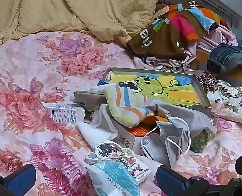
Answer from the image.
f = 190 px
From the camera's viewpoint, the farther of pixel column 87, row 106 and the cartoon-figure sticker @ column 113, row 152 is pixel column 87, row 106.
Seen from the camera, the pink floral quilt @ column 24, row 90 lies at a depth of 42.1 centimeters.
Judging by eye, pixel column 38, row 1 is 90.8 centimeters from the camera.
Pixel column 74, row 69 lies at roughly 79.2 centimeters from the camera.
The z-distance from the camera to pixel column 128, row 38 is 100.7 centimeters.
Straight-line distance, the pink floral quilt @ column 24, row 90 to the cartoon-figure sticker @ column 113, row 152: 28.6 centimeters.
The real-world distance between pixel column 74, row 69 and pixel column 79, row 161 is approximately 58.6 centimeters.
Of pixel column 152, row 102 and pixel column 79, row 161, the one farther from the camera is pixel column 152, row 102.
